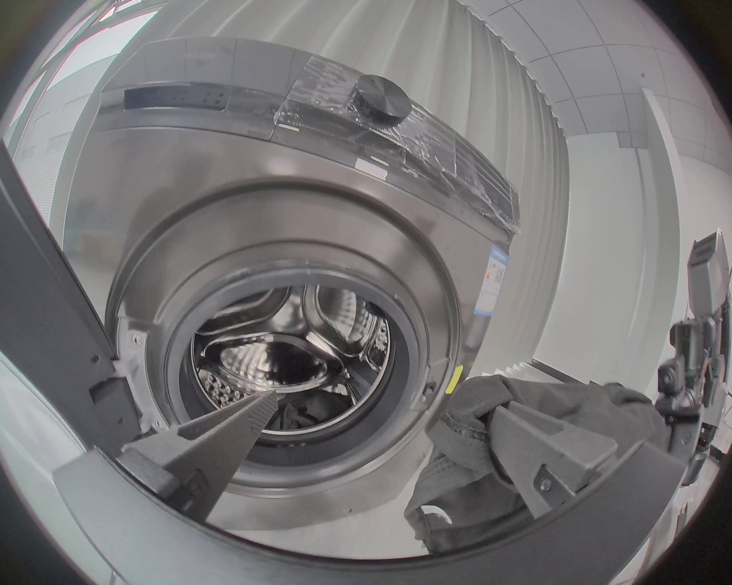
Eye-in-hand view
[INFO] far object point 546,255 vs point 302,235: point 546,255
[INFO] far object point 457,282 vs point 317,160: point 457,282
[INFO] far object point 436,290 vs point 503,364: point 503,364
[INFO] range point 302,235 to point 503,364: 182 centimetres
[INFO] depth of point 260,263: 15 centimetres
